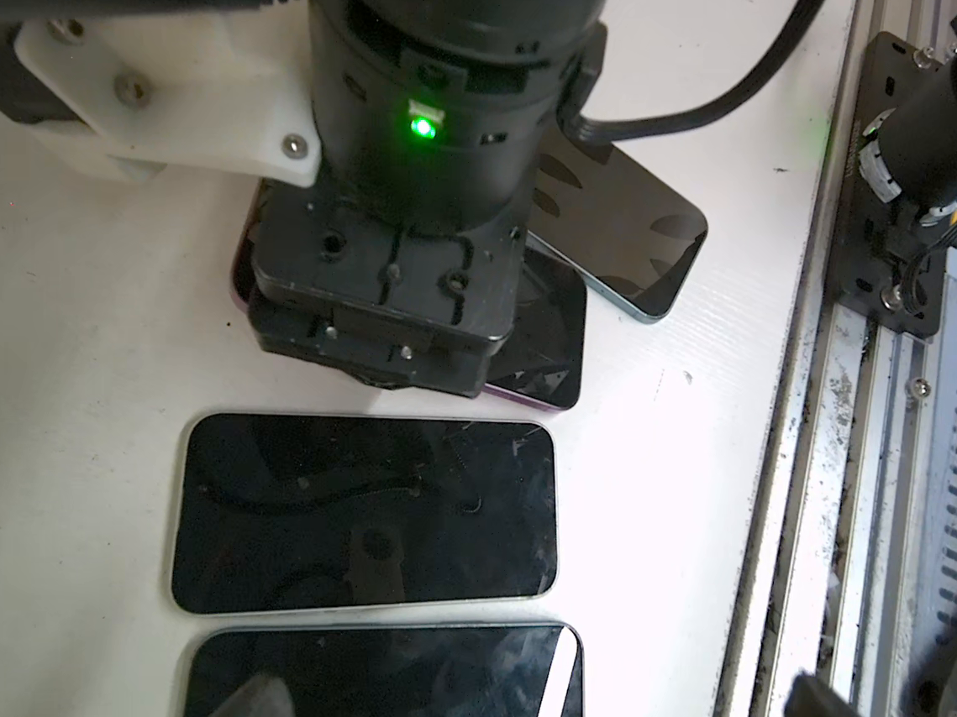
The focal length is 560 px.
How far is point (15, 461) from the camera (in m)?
0.207
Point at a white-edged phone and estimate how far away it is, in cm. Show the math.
Position in the image: (364, 513)
Endpoints: (178, 513), (554, 513)
Size in pixels = 554 - 178 = 376 px
Real size ~ 14.5 cm
Depth = focal length * real size / size in pixels = 560 * 14.5 / 376 = 21.6 cm
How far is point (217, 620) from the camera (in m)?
0.210
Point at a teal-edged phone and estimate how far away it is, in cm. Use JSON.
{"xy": [639, 243], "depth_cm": 29.0}
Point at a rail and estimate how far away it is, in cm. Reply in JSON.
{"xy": [870, 496], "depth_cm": 29.1}
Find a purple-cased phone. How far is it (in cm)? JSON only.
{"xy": [543, 348], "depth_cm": 26.4}
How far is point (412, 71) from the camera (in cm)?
9.8
